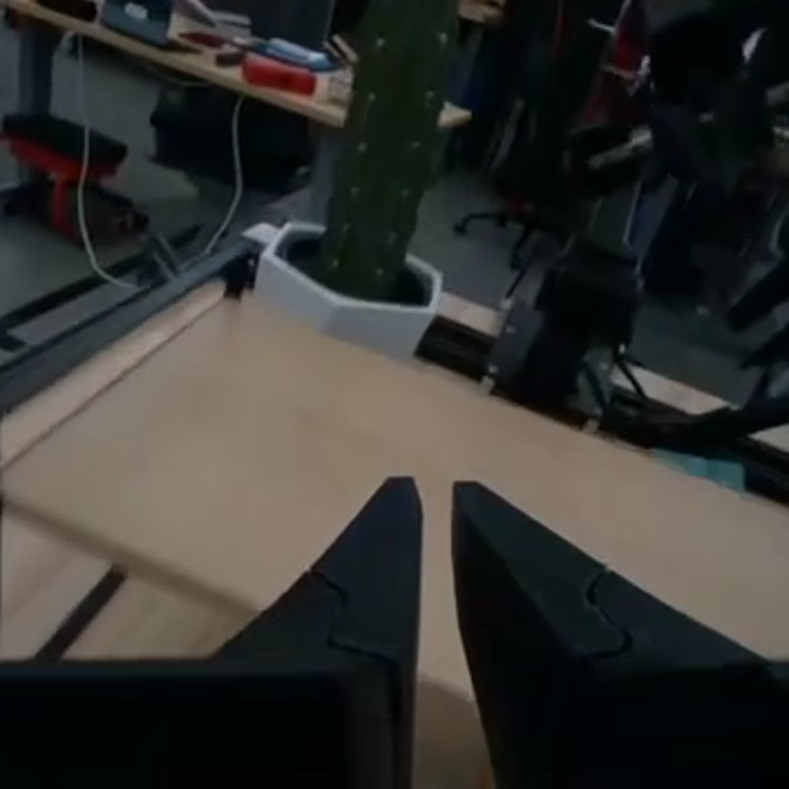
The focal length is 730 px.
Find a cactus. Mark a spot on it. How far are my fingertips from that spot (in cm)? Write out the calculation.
Where the fingertips would meet: at (436, 520), depth: about 11.0 cm
Cactus: at (392, 141), depth: about 47.9 cm
Forward = object depth - fingertip depth = 47.9 - 11.0 = 36.9 cm
Right of the fingertips: about 0.5 cm
Down from the fingertips: about -18.6 cm
Distance = sqrt(forward^2 + right^2 + down^2) = sqrt(36.9^2 + 0.5^2 + (-18.6)^2) = 41.3 cm
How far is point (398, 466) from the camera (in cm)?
33.3
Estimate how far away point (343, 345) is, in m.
0.416
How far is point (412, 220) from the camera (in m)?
0.517
